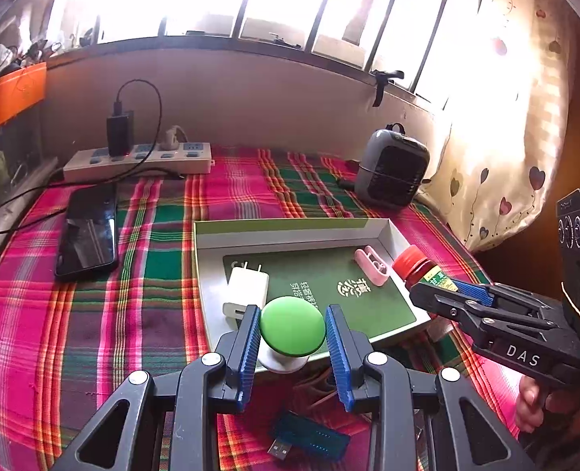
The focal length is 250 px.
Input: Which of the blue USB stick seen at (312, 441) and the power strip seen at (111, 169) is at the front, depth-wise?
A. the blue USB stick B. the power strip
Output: A
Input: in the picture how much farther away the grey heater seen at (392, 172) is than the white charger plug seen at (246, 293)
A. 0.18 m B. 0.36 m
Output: A
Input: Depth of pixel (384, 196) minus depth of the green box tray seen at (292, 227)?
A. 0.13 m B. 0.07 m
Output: A
